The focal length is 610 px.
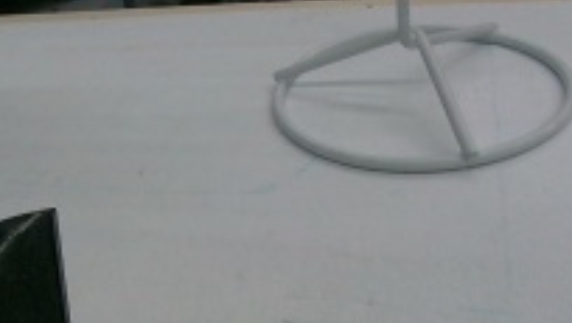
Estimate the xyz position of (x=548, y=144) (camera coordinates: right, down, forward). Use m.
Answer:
(0.104, -0.006, 0.249)

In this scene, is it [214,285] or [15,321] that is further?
[214,285]

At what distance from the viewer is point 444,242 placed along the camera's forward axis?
0.678ft

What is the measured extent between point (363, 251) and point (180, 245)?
6.6cm

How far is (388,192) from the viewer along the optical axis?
23.3cm

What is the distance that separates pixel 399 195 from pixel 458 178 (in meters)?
0.024

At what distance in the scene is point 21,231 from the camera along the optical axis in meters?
0.085

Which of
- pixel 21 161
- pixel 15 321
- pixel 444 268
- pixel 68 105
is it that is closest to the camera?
pixel 15 321

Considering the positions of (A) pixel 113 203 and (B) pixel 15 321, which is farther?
(A) pixel 113 203

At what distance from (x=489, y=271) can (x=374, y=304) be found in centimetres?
3.9

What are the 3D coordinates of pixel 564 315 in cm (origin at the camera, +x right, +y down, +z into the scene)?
(8.0, 4.4, 17.5)

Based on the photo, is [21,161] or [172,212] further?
[21,161]

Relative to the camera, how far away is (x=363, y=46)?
0.342m

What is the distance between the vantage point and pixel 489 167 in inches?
9.45

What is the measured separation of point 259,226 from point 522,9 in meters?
0.229

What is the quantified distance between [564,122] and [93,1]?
2.800 metres

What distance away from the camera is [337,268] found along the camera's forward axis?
7.95 inches

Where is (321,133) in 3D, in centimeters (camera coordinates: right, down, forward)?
(1.5, -1.2, 27.6)

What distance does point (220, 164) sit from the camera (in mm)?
264

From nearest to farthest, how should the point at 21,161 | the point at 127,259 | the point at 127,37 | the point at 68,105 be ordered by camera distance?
the point at 127,259, the point at 21,161, the point at 68,105, the point at 127,37

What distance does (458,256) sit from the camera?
20.0 centimetres

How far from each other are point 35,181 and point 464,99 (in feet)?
0.651

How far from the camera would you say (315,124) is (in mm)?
283
